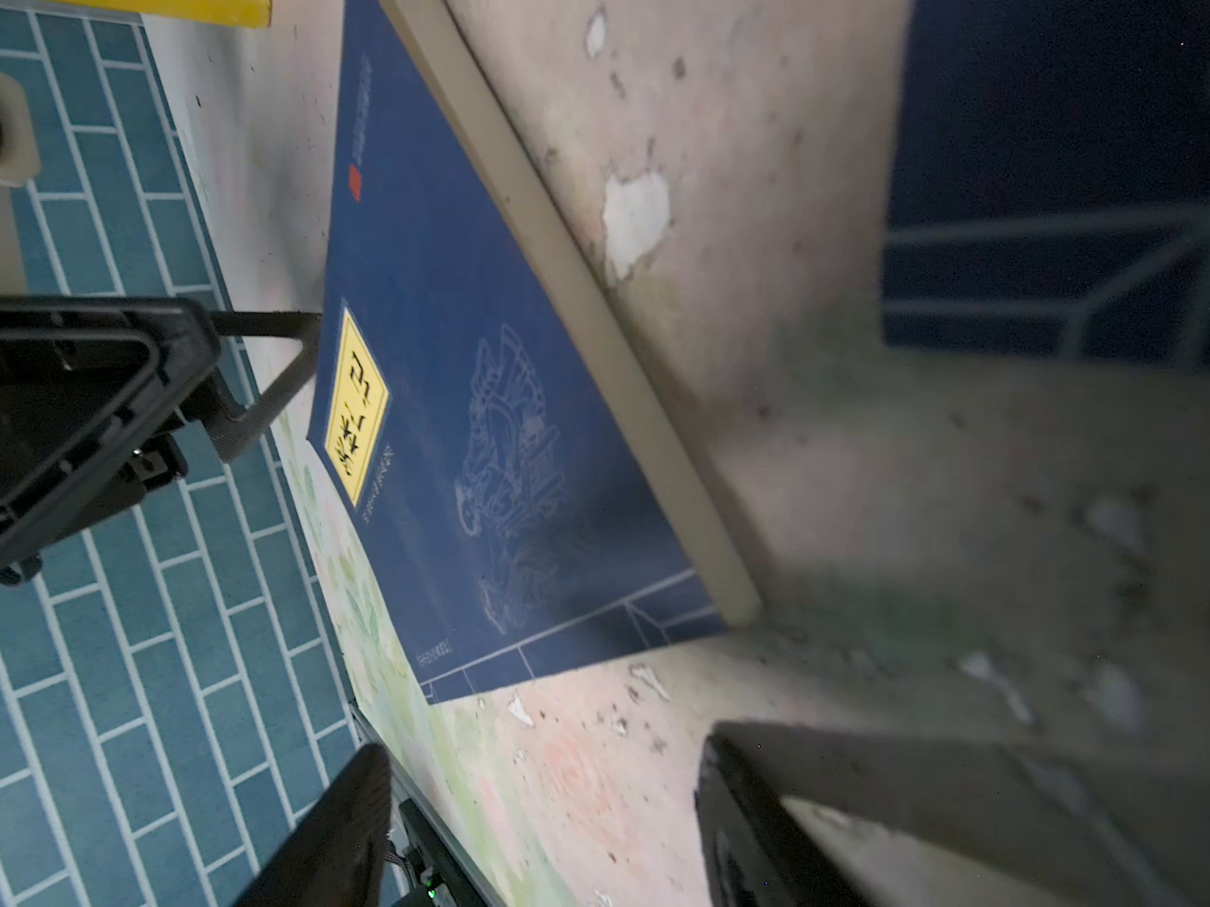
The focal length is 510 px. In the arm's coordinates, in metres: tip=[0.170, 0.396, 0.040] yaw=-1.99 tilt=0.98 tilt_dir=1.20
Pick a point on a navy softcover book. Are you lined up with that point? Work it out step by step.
Navy softcover book: at (532, 568)
Going straight down, the gripper lands at: (644, 690)
Gap right in the image ≈ -0.027 m
Gap up in the image ≈ 0.018 m
Image right, in the arm's axes = (cos(yaw), sin(yaw)) = (cos(-1.99), sin(-1.99)) = (-0.407, -0.913)
Image up, in the arm's axes = (-sin(yaw), cos(yaw)) = (0.913, -0.407)
Move = gap right × image right + gap up × image up = -0.027 × (-0.407, -0.913) + 0.018 × (0.913, -0.407) = (0.027, 0.017) m
New position = tip + move = (0.170, 0.396) + (0.027, 0.017) = (0.197, 0.413) m
Length of the move = √(0.027² + 0.017²) = 0.032 m
Lined up (within 0.02 m)? 0.032 ≥ 0.02, so no
